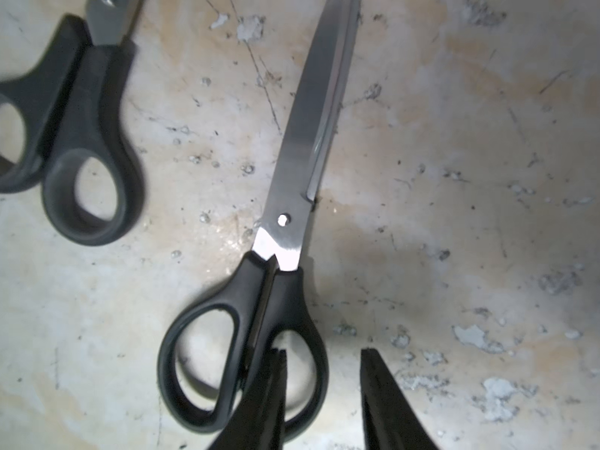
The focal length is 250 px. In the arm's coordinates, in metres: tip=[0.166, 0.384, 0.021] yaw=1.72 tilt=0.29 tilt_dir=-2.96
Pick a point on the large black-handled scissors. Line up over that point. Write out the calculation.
Large black-handled scissors: pixel (65, 97)
Going straight down, the gripper lands at: (324, 357)
Gap right in the image ≈ -0.090 m
Gap up in the image ≈ 0.090 m
Image right, in the arm's axes = (cos(yaw), sin(yaw)) = (cos(1.72), sin(1.72)) = (-0.149, 0.989)
Image up, in the arm's axes = (-sin(yaw), cos(yaw)) = (-0.989, -0.149)
Move = gap right × image right + gap up × image up = -0.090 × (-0.149, 0.989) + 0.090 × (-0.989, -0.149) = (-0.076, -0.102) m
Goal = tip + move = (0.166, 0.384) + (-0.076, -0.102) = (0.090, 0.282) m
Distance to move = √((-0.076)² + (-0.102)²) = 0.127 m
Lined up before moving (within 0.02 m)? 0.127 ≥ 0.02, so no
